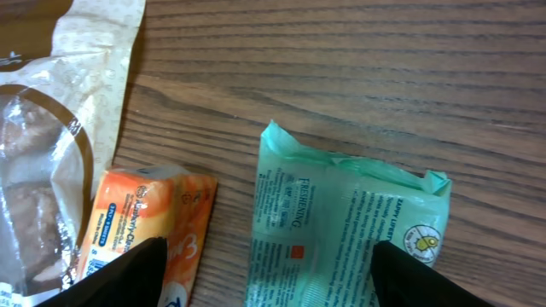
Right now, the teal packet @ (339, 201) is 1.3 inches from the gripper tips.
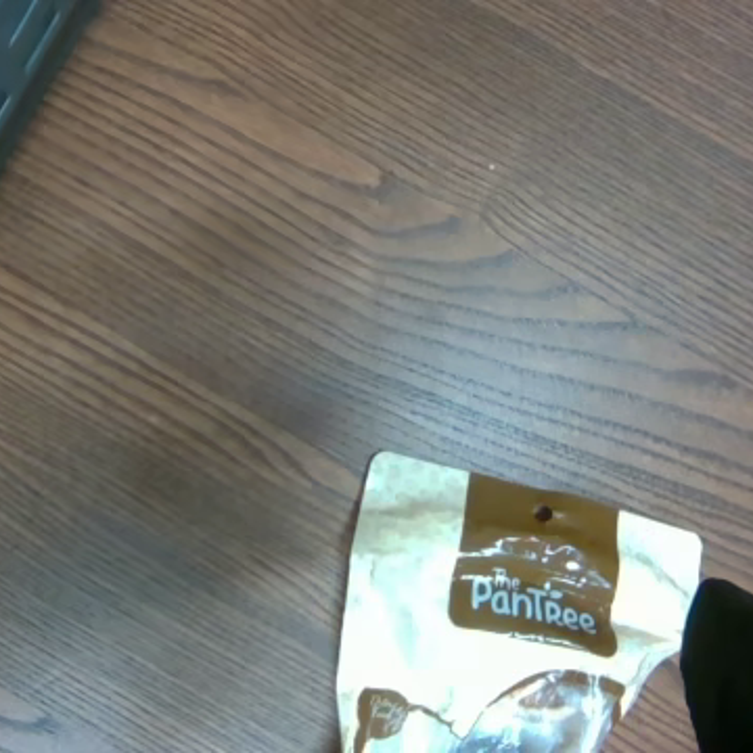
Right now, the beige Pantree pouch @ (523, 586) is 8.4 inches from the gripper tips.
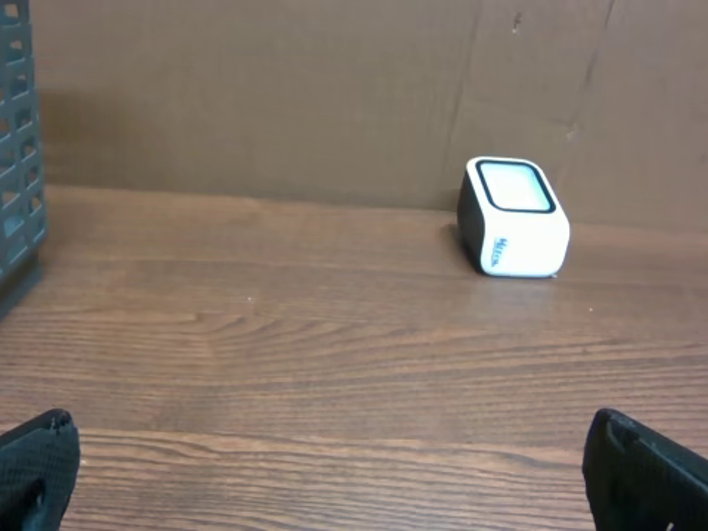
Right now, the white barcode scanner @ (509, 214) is 16.8 inches from the gripper tips.
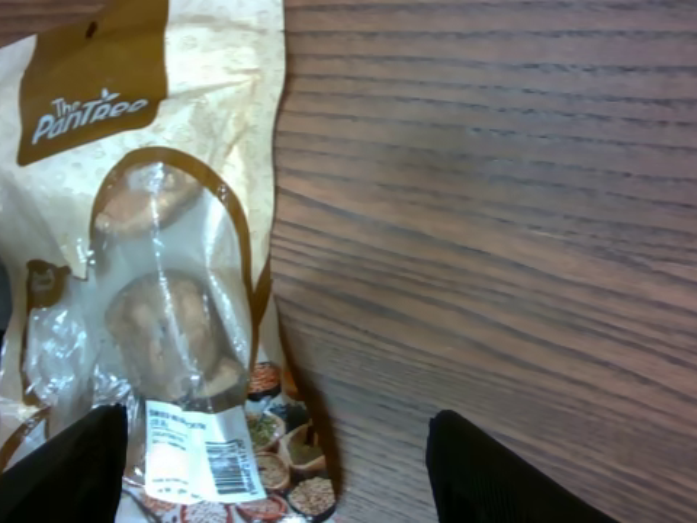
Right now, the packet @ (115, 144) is 5.1 inches from the gripper tips.
